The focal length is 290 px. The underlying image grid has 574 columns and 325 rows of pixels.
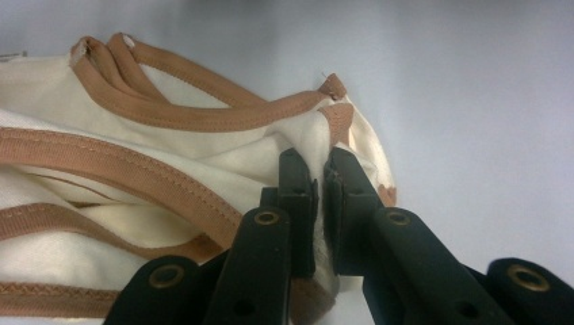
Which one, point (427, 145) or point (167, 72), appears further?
point (167, 72)

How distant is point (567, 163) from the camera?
128 mm

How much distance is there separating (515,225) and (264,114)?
121 millimetres

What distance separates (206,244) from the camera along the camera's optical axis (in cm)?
11.8

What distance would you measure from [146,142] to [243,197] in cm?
6.8

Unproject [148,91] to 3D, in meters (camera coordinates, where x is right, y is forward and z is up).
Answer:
(-0.075, 0.159, 0.039)

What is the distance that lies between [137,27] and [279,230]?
0.16 meters

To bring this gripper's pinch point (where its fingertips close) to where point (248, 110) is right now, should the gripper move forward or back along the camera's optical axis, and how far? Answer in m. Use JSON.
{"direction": "forward", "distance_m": 0.034}

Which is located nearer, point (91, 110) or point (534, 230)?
point (534, 230)

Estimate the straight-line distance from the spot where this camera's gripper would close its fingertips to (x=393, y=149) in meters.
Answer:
0.05

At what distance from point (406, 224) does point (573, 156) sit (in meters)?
0.12

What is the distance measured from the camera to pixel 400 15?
0.494ft

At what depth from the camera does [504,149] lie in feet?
0.43

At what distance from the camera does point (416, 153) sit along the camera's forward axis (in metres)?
0.14

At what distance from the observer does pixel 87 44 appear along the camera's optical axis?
0.549 feet

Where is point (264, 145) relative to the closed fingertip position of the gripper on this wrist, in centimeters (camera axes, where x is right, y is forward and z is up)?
(-1.9, 1.0, 1.5)

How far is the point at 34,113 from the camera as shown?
16.2 centimetres

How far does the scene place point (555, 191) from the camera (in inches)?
4.94

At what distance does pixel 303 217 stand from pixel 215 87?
10.2 centimetres

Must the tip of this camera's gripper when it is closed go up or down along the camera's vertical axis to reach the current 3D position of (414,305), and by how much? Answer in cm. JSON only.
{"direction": "down", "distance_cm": 1.7}

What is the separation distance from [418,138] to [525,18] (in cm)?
8.2

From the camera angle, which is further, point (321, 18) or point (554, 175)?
point (321, 18)

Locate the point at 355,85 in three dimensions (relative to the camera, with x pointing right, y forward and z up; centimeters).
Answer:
(3.4, 14.5, 3.8)

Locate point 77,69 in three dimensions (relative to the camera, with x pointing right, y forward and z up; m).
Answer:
(-0.118, 0.164, 0.052)

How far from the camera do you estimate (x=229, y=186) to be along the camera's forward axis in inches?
4.68
